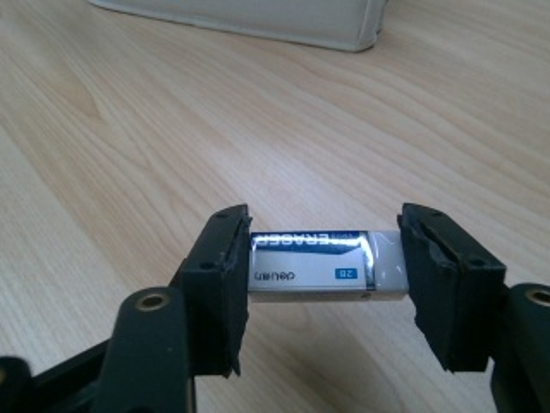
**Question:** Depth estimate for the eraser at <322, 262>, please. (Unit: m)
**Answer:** 0.085 m.

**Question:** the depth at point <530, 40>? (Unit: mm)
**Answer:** 227 mm.

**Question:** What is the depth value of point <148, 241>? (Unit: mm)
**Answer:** 154 mm.

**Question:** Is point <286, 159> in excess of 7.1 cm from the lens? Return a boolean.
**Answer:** True

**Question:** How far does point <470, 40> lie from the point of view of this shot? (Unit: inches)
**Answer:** 9.0 in.

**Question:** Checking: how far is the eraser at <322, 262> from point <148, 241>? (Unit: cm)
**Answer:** 9.3 cm.

